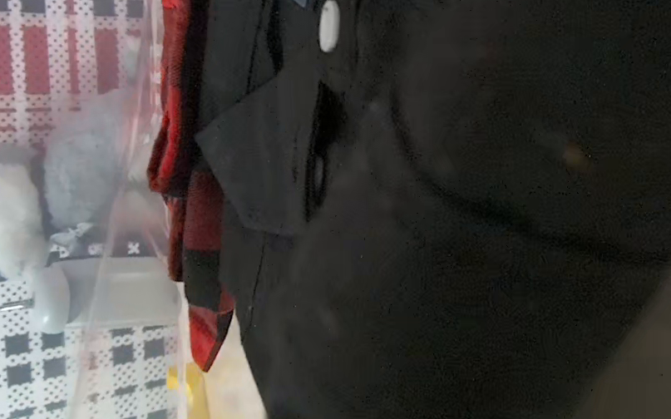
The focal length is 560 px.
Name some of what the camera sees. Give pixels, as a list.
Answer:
- black shirt (505, 96)

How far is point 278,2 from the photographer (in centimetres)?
17.7

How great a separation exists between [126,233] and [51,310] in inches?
3.11

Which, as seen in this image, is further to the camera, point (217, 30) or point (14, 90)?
point (14, 90)

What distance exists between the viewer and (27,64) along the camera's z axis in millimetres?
600

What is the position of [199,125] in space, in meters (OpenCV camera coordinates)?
(-0.061, -0.037, 0.253)

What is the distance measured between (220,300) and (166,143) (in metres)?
0.077

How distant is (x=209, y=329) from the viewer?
1.011 feet

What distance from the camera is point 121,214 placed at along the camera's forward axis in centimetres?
49.8

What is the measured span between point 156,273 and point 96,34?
0.291 meters

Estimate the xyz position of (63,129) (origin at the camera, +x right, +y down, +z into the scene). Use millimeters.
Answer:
(-242, -69, 504)

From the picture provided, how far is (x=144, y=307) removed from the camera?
1.661 feet

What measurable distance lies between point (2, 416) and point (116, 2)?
43.8 centimetres

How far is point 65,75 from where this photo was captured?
61.5 cm

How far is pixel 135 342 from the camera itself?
26.72 inches

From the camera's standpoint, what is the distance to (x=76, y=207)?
19.34 inches
